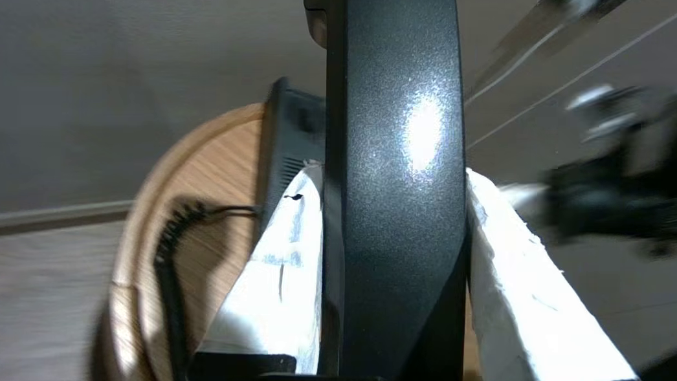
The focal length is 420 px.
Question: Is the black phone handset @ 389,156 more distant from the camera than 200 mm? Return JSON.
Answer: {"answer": false}

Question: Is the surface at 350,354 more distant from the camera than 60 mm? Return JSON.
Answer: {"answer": true}

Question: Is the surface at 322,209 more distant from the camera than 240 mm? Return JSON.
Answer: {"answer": false}

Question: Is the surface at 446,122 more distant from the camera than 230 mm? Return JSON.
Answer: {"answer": false}

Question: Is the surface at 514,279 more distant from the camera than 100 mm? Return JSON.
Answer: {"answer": false}

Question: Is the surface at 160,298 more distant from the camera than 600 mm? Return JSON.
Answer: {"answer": false}

